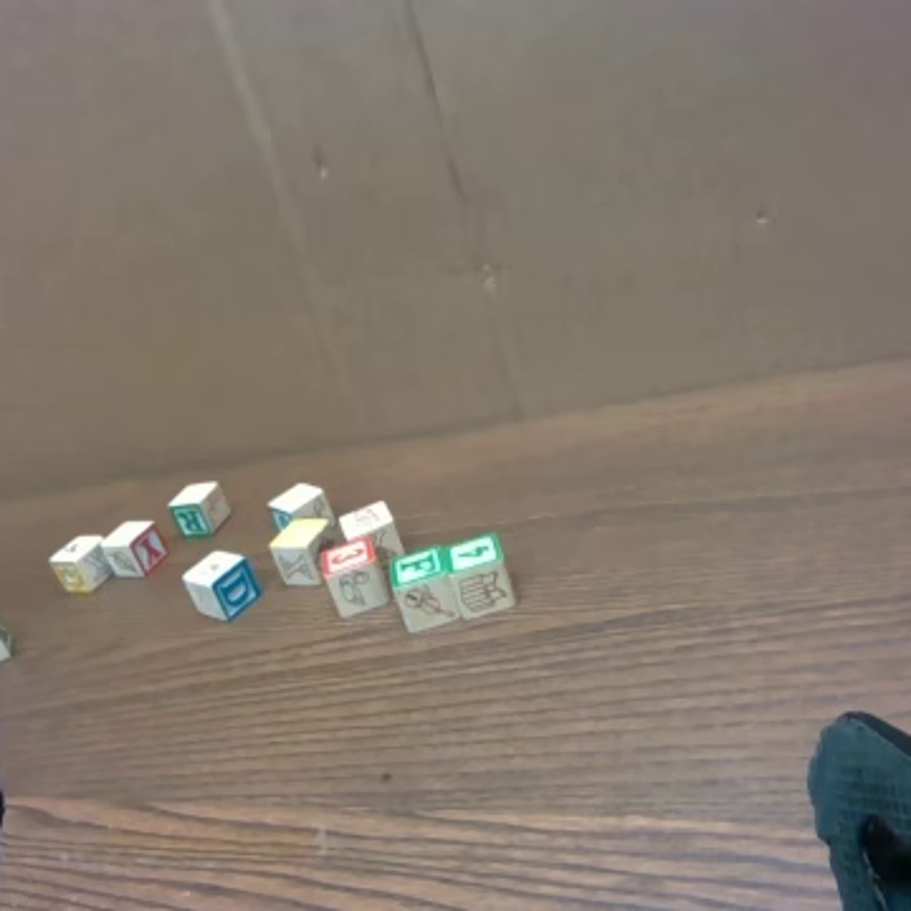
After swapping the positions of the pale cube at (221, 583) and the whitish cube at (423, 593) in an editor, which side of the whitish cube at (423, 593) is the pale cube at (221, 583) on, right or left?
=> right
Which side of the pale cube at (221, 583) needs a block so the whitish cube at (423, 593) can't slide sideways into it, right or left, from the camera's view?
=> right
